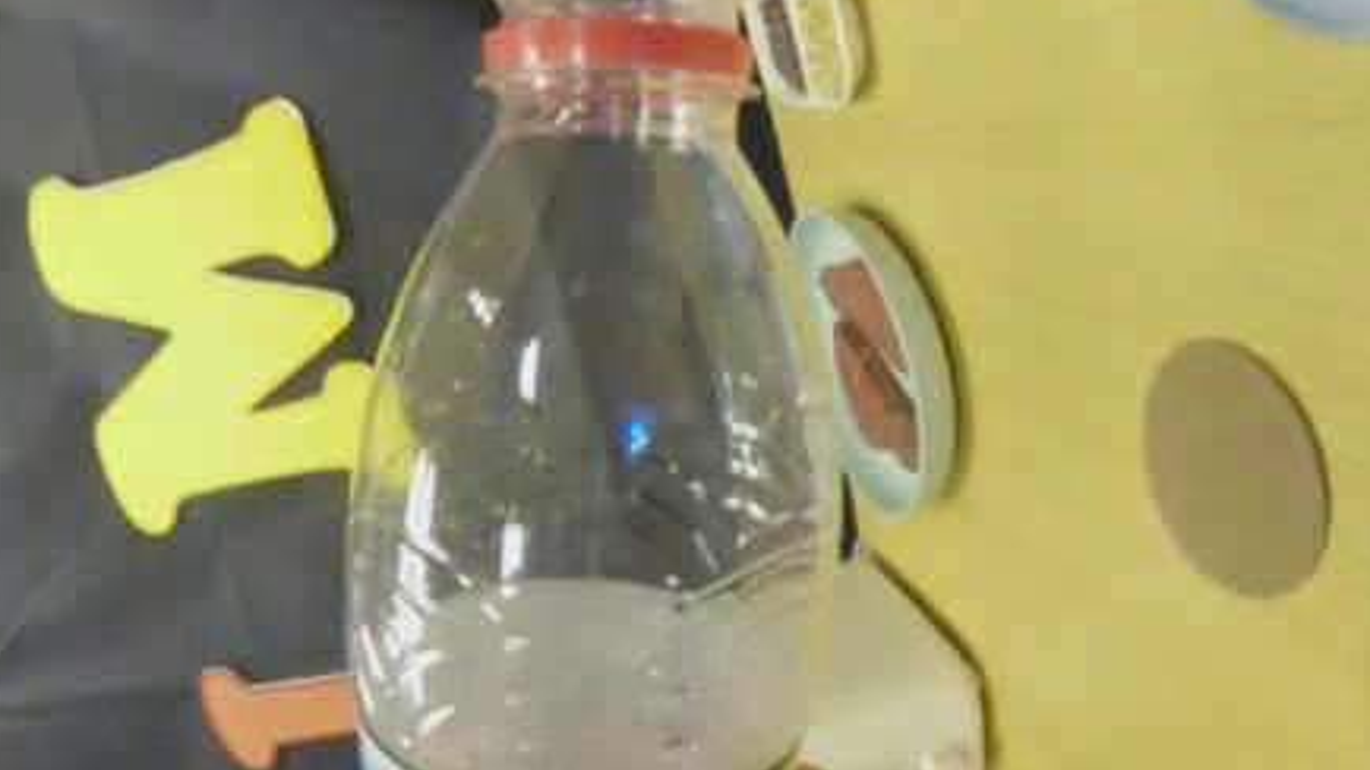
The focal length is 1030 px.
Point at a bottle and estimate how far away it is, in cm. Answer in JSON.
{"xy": [585, 534], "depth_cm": 10.4}
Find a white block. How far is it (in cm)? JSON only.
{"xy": [907, 698], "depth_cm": 57.1}
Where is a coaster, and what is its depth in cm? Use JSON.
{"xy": [1238, 468], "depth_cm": 33.9}
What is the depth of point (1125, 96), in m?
0.340
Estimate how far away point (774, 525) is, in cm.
10.8
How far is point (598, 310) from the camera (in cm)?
10.4
